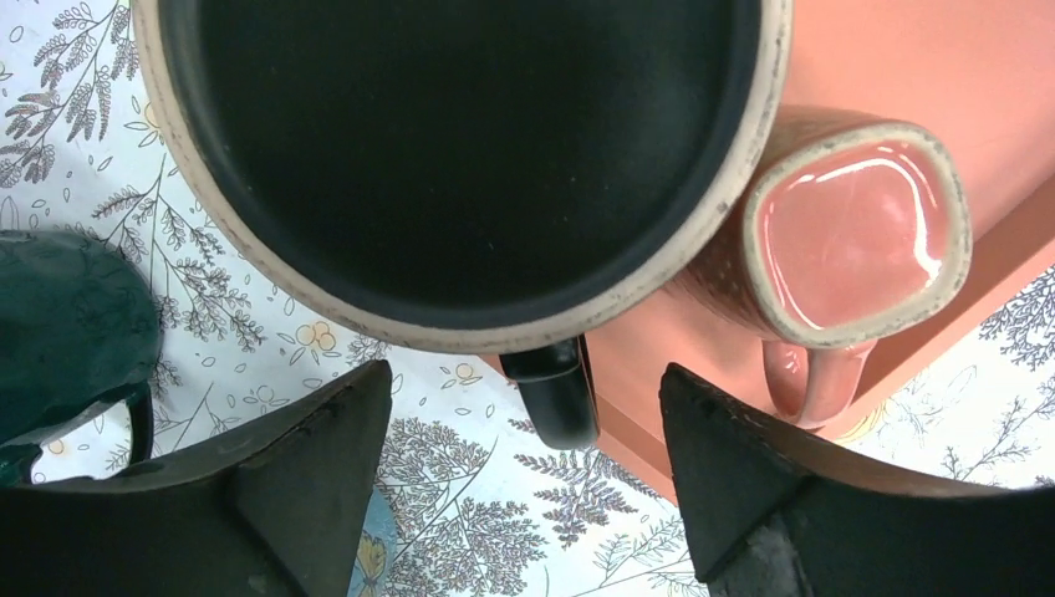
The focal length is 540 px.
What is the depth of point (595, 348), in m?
0.210
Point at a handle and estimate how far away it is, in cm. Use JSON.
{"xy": [551, 372], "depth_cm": 11.0}
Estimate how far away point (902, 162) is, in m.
0.102
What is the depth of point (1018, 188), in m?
0.182
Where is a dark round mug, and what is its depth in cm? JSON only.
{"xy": [467, 162], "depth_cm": 8.8}
